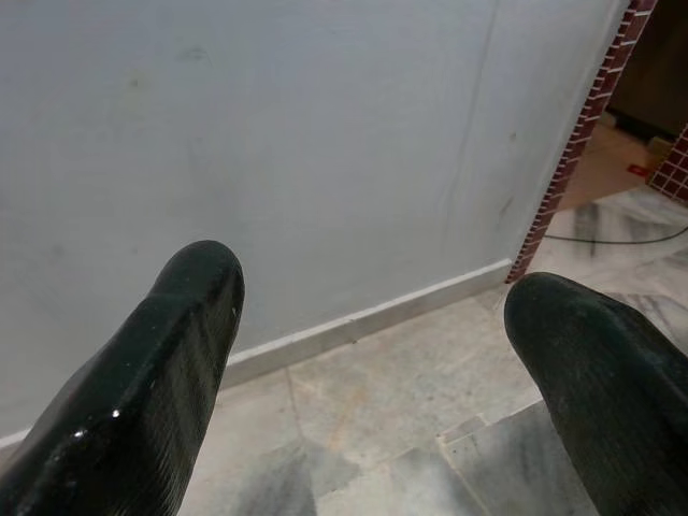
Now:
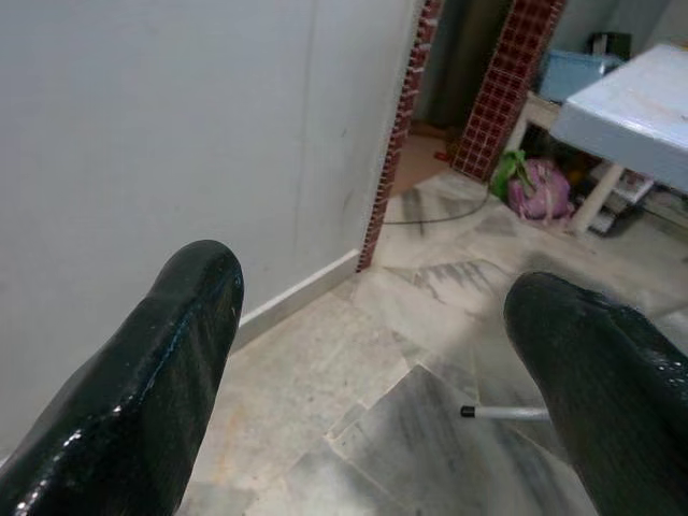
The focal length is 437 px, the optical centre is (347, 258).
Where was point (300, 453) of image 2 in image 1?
[409, 446]
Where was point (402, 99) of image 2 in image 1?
[589, 102]
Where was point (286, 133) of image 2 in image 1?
[449, 132]
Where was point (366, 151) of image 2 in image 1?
[535, 156]
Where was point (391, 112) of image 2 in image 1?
[573, 116]
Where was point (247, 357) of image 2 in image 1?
[378, 342]
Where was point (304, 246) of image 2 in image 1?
[452, 247]
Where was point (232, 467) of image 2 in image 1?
[344, 439]
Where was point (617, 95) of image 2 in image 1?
out of view
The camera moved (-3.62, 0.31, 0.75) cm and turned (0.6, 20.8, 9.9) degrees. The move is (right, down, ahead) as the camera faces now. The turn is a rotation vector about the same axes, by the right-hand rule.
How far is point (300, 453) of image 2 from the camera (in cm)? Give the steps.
Same point in image 1: (409, 446)
Lens distortion: small
With the camera's turn undone = (409, 446) rotated by (-0.6, -20.8, -9.9) degrees = (282, 452)
Parallax in x = 282 - 300 = -18 px
Pixels from centre = 282 - 347 = -65 px
Depth = (focal length × move right - pixels from centre × move ahead) / parallax = (437 × (-3.62) - (-65) × 0.75) / (-18) = (-1581.94 - (-48.75)) / (-18) = -1533.19 / (-18) = 85.2 cm
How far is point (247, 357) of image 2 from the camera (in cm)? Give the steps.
Same point in image 1: (378, 342)
Lens distortion: small
With the camera's turn undone = (378, 342) rotated by (-0.6, -20.8, -9.9) degrees = (232, 357)
Parallax in x = 232 - 247 = -15 px
Pixels from centre = 232 - 347 = -115 px
Depth = (focal length × move right - pixels from centre × move ahead) / parallax = (437 × (-3.62) - (-115) × 0.75) / (-15) = (-1581.94 - (-86.25)) / (-15) = -1495.69 / (-15) = 99.7 cm
